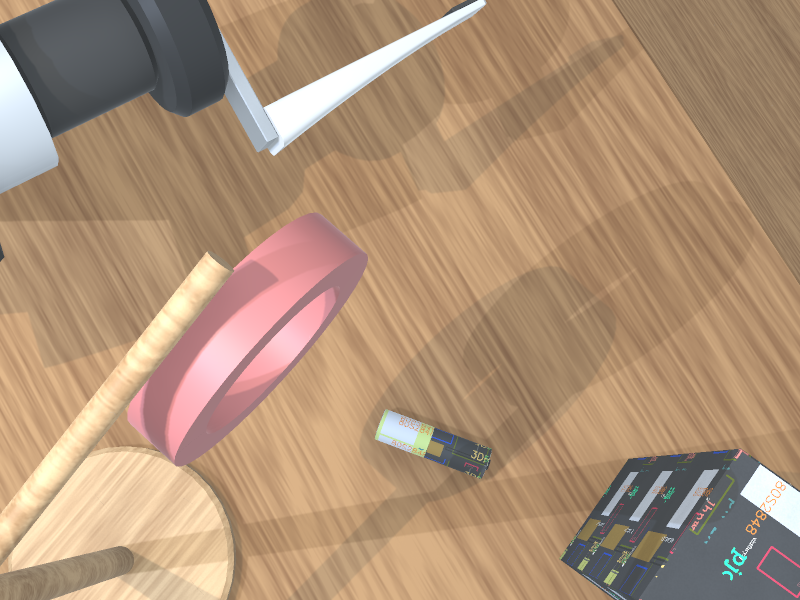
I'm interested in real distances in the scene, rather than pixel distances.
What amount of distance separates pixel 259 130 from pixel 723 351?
0.32 m

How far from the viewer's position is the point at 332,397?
65.6 centimetres

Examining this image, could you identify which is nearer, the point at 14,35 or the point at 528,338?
the point at 14,35

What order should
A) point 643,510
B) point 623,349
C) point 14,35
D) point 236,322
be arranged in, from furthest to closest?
point 623,349 → point 643,510 → point 14,35 → point 236,322

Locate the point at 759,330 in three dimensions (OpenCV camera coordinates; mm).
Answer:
(211, 18, 662)

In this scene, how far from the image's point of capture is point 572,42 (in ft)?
2.26

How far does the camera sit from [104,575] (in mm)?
569

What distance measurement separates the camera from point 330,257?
0.41 metres

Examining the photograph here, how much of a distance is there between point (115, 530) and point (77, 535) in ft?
0.07

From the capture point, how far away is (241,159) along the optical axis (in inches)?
26.73

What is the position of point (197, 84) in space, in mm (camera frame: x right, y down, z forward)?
(-83, -88, 462)

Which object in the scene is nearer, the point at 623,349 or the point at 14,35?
the point at 14,35

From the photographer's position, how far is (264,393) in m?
0.48

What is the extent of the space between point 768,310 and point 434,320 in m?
0.20

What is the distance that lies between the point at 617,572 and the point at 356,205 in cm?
28.3

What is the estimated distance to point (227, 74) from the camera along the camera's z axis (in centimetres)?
47.3

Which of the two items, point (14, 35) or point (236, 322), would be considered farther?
point (14, 35)

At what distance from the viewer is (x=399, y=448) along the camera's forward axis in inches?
25.29

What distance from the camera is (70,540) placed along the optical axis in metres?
0.63

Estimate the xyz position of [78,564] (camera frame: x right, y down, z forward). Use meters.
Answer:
(-0.151, 0.124, 0.528)

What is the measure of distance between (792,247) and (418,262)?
94.1cm

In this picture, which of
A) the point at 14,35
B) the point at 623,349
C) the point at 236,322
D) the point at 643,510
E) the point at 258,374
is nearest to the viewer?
the point at 236,322

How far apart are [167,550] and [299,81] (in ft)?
0.94
